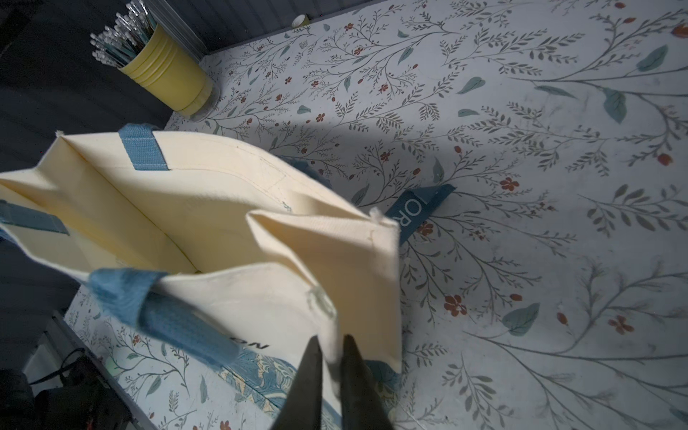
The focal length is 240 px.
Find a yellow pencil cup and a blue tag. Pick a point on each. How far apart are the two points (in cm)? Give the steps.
Yellow pencil cup: pixel (163, 69), depth ≈ 46.0 cm
Blue tag: pixel (419, 202), depth ≈ 27.4 cm
Gap in the image plane ≈ 48.7 cm
Depth gap = 46.0 − 27.4 = 18.6 cm
Total distance = √(gap in the image plane² + depth gap²) = √(48.7² + 18.6²) = 52.1 cm
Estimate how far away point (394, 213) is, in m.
0.279
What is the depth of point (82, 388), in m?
0.374
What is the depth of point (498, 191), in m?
0.246
